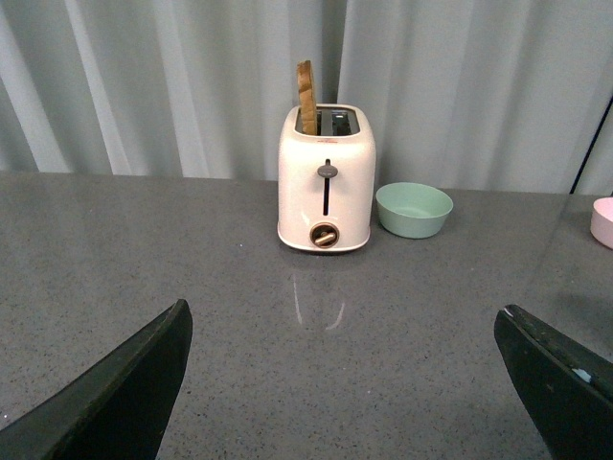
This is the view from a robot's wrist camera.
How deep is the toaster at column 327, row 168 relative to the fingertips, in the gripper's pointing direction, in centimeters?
35.3 cm
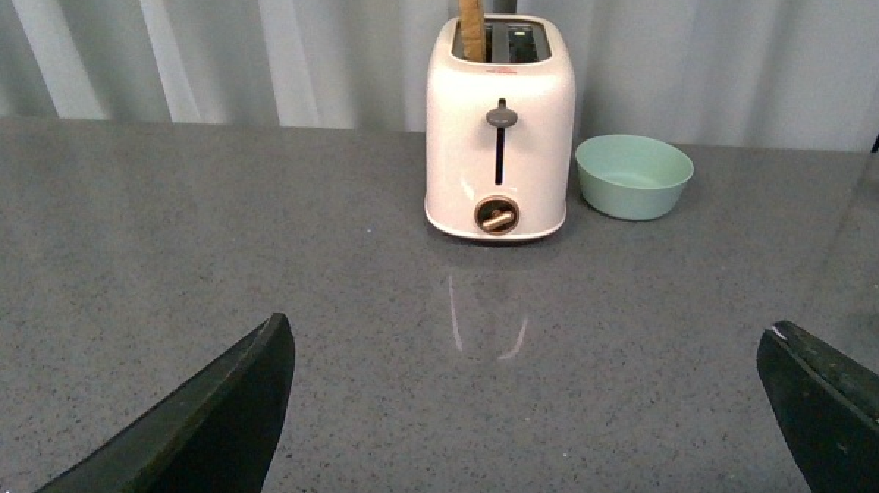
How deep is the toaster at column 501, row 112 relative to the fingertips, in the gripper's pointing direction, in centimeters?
35.0 cm
